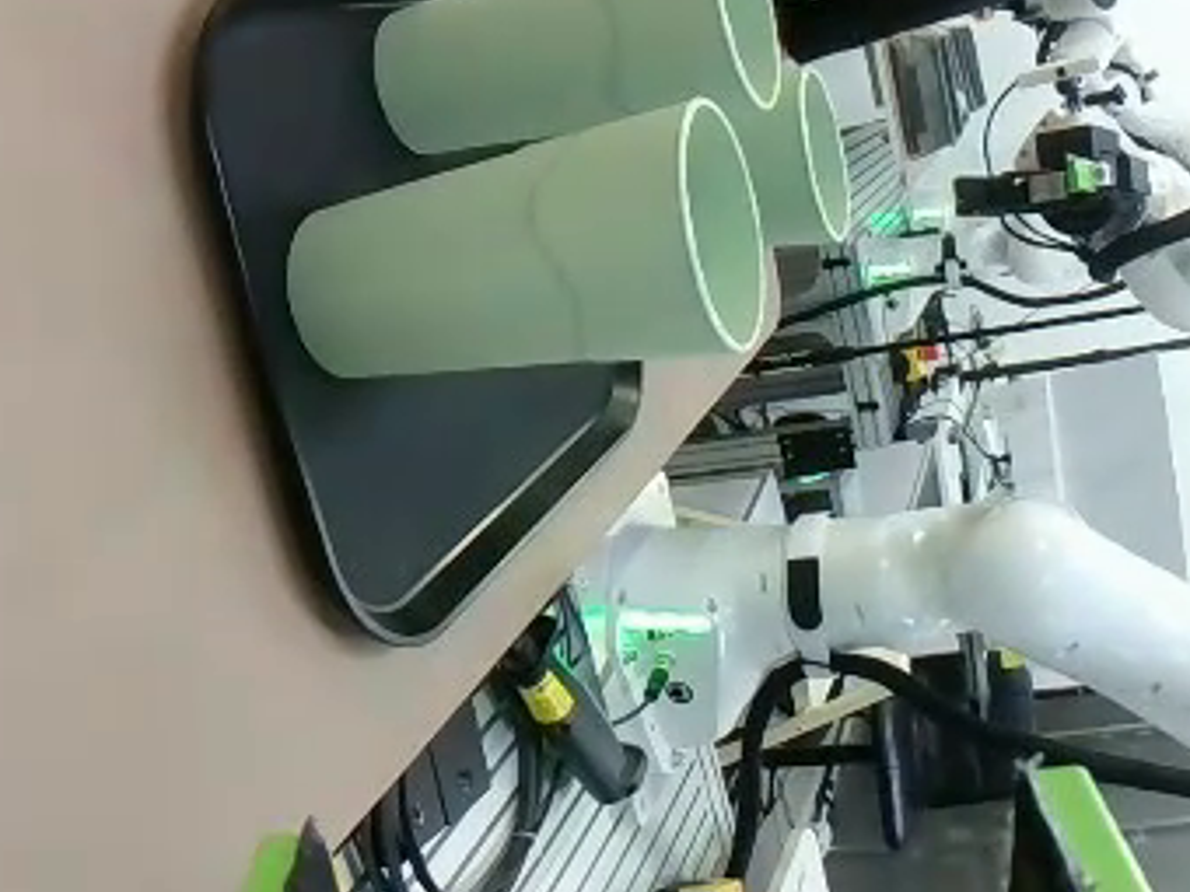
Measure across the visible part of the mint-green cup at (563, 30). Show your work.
Actual size ≈ 16.9 cm
Edges: (376, 58), (771, 0)
Size in the image = √((771 − 376)² + (58 − 0)²) = 399 px
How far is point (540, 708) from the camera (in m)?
0.832
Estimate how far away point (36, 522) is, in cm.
32.0
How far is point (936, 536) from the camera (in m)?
0.984
